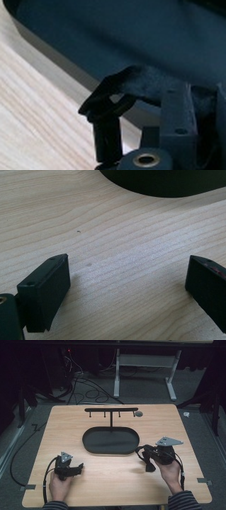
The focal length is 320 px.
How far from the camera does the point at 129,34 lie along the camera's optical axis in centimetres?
30.5

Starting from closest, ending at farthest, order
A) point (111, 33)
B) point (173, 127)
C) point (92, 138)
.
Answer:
point (173, 127) → point (92, 138) → point (111, 33)

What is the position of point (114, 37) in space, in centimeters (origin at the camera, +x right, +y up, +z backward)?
(0.3, 4.4, -30.7)

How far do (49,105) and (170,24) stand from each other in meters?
0.134

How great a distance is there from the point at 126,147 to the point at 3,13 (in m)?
0.214

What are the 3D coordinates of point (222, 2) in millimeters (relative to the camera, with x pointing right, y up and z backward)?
(105, 80, -299)

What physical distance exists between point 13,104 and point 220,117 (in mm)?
214

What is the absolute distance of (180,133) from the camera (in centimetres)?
7.7

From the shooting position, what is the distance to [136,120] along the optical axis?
231mm

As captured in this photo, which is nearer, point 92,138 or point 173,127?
point 173,127

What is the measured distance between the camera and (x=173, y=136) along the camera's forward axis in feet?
0.247

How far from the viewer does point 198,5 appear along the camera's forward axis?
31.6 cm

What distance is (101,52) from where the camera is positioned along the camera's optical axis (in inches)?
11.67

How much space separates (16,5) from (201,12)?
0.628 feet

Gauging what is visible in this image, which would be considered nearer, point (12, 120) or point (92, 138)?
point (92, 138)

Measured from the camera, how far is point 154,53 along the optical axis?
283 mm

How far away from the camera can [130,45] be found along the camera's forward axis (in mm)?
296

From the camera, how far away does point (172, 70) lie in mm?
268

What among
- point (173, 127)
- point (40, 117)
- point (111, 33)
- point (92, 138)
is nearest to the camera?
point (173, 127)

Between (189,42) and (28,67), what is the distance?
14.4 centimetres

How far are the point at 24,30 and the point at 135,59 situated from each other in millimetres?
100

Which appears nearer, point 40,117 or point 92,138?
point 92,138

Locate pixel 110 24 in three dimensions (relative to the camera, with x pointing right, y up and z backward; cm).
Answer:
(-0.1, 5.9, -32.1)
